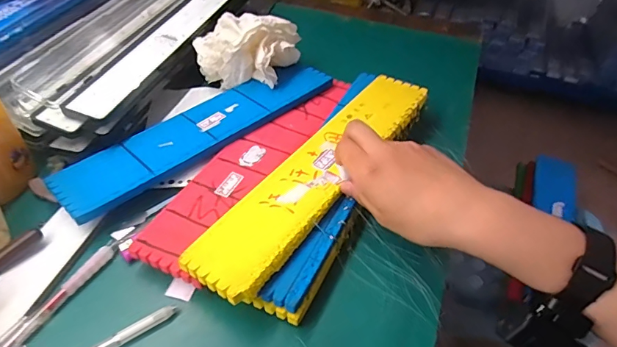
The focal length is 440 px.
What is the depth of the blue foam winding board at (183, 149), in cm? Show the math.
Edges: (58, 204), (325, 74)
Actual size: about 34.4 cm
Apparent size = sqrt((325 - 58)^2 + (204 - 74)^2) = 297 px
Depth = focal length * actual size / apparent size = 440 * 34.4 / 297 = 51.0 cm
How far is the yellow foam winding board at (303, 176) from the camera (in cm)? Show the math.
Edges: (395, 78), (208, 288)
Actual size: about 29.2 cm
Apparent size = sqrt((395 - 208)^2 + (288 - 78)^2) = 281 px
Depth = focal length * actual size / apparent size = 440 * 29.2 / 281 = 45.7 cm
